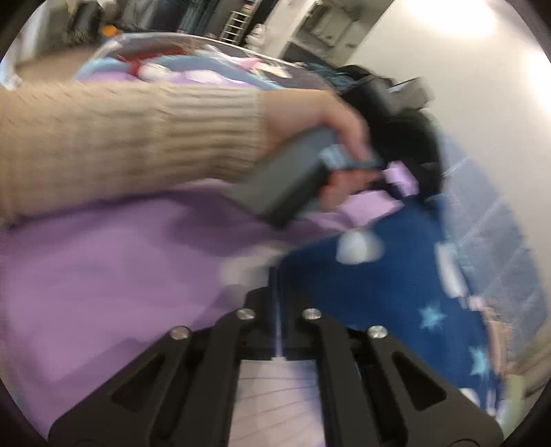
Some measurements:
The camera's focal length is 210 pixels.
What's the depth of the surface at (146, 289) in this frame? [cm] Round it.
about 11 centimeters
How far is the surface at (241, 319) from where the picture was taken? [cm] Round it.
about 8 centimeters
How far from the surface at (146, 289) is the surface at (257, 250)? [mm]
about 89 millimeters
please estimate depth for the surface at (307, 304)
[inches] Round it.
about 4 inches
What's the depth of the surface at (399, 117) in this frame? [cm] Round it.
about 12 centimeters
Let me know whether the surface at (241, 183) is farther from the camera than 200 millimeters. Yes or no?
no
